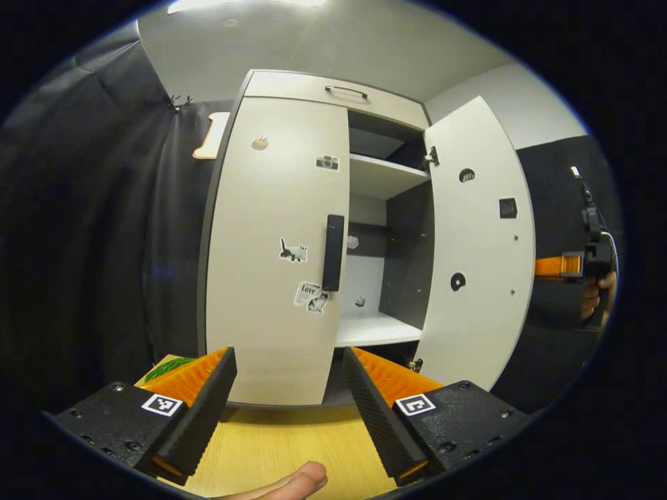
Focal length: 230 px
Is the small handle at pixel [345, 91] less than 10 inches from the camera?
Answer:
No
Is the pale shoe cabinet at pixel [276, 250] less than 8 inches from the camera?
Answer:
No
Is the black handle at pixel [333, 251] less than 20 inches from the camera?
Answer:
Yes
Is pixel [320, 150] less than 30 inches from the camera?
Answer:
Yes
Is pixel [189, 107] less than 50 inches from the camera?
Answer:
Yes
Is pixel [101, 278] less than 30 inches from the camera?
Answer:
Yes
